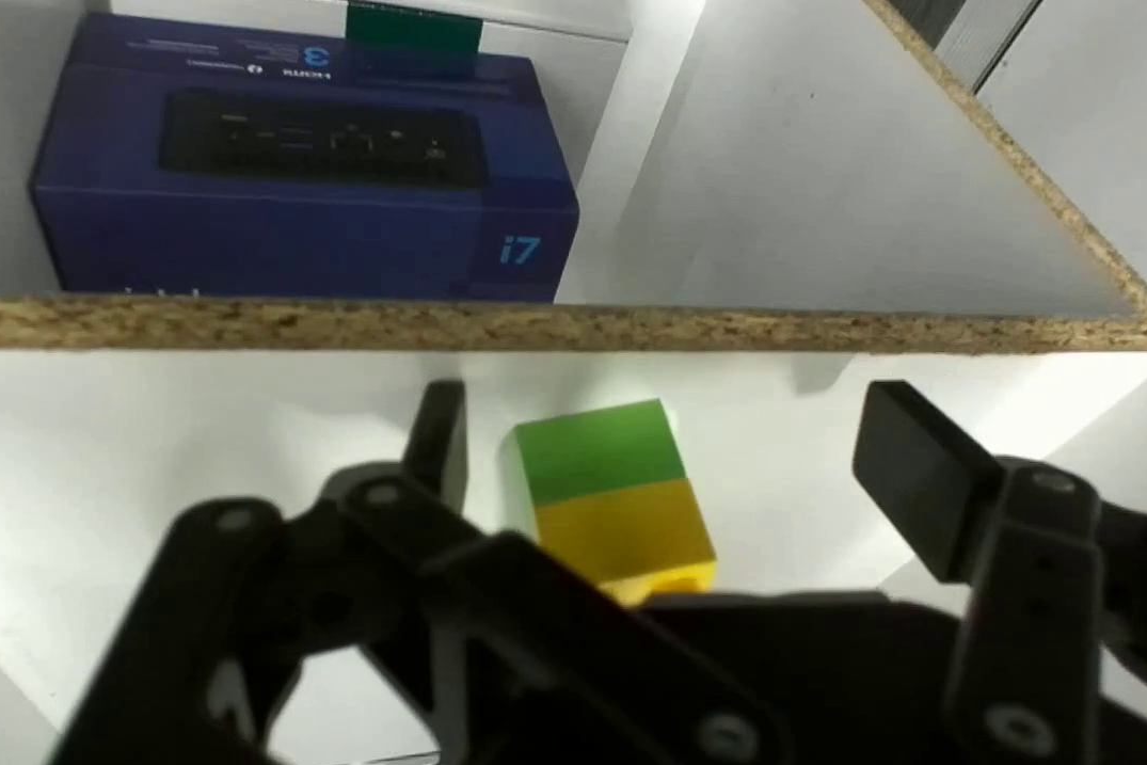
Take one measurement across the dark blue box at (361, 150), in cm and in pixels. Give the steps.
Actual size ≈ 17.2 cm
Edges: (39, 143), (564, 155)
Size in pixels = √((564 - 39)² + (155 - 143)²) = 525 px
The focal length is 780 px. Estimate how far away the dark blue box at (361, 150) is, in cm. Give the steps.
Distance from the camera = focal length × actual size / size in pixels = 780 × 17.2 / 525 = 25.6 cm
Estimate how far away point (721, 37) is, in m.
0.378
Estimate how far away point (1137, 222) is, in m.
1.188
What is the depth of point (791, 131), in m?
0.324
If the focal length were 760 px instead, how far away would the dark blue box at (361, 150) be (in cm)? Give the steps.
Distance from the camera = focal length × actual size / size in pixels = 760 × 17.2 / 525 = 24.9 cm
